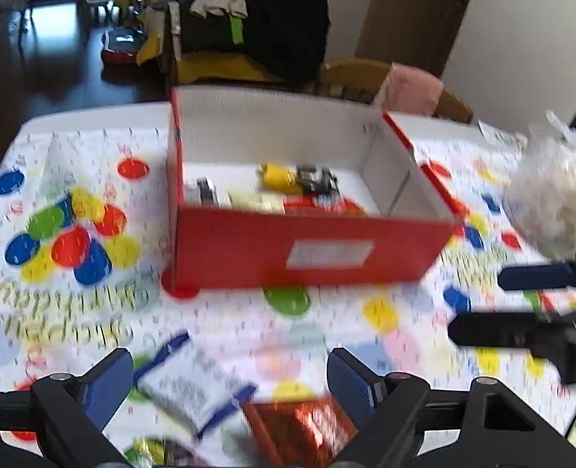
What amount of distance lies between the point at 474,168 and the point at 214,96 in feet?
1.708

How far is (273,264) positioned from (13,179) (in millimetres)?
342

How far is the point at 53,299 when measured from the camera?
0.313 metres

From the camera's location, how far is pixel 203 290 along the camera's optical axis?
36.8cm

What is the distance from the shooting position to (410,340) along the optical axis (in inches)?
15.24

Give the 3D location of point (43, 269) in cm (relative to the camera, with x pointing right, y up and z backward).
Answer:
(-23.4, -3.2, -33.2)

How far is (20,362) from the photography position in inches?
10.36

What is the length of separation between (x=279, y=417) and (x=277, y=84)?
2151mm

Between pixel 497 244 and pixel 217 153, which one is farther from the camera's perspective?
pixel 497 244

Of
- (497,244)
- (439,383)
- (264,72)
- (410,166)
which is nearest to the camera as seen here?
(439,383)

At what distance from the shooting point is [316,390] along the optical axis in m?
0.324

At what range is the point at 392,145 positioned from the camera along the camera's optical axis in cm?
49.5

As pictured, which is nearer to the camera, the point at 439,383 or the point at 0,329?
the point at 0,329

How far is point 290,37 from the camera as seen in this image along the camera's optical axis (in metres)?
1.884

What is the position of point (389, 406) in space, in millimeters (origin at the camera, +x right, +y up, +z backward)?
(24, -39, -84)

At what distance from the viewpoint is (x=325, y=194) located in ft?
1.560

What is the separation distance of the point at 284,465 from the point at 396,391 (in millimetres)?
189

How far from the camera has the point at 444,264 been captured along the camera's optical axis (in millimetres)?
485

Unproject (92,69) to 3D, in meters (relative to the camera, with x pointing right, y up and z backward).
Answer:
(-1.251, 1.121, -2.256)

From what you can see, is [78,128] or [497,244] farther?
[497,244]

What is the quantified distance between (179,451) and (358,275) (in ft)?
0.802

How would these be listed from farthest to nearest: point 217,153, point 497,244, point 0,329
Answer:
point 497,244, point 217,153, point 0,329

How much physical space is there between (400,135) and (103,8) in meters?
3.981
